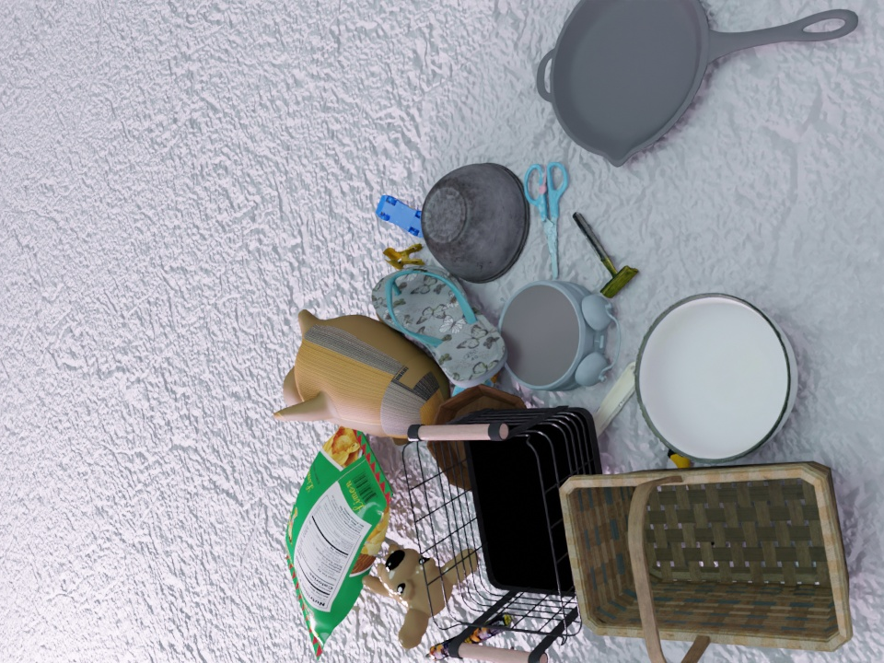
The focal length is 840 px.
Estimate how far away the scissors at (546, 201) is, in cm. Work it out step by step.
Edge pixels: (562, 163), (550, 278)
Physical span across the line of sight ≈ 13.0 cm
Span in pixels = √((562 - 550)² + (278 - 163)²) = 116 px
Depth = focal length × physical span / span in pixels = 840 × 13.0 / 116 = 94.1 cm
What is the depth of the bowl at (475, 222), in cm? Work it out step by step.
Edge pixels: (476, 163), (476, 283)
Physical span across the line of sight ≈ 14.1 cm
Span in pixels = 283 - 163 = 120 px
Depth = focal length × physical span / span in pixels = 840 × 14.1 / 120 = 98.7 cm
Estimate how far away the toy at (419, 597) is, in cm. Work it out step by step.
Edge pixels: (474, 549), (401, 644)
Physical span across the line of sight ≈ 14.2 cm
Span in pixels = √((474 - 401)² + (644 - 549)²) = 120 px
Depth = focal length × physical span / span in pixels = 840 × 14.2 / 120 = 99.4 cm
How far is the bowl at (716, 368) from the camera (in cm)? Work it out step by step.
Edge pixels: (716, 293), (716, 464)
Physical span across the line of sight ≈ 15.7 cm
Span in pixels = 464 - 293 = 171 px
Depth = focal length × physical span / span in pixels = 840 × 15.7 / 171 = 77.1 cm
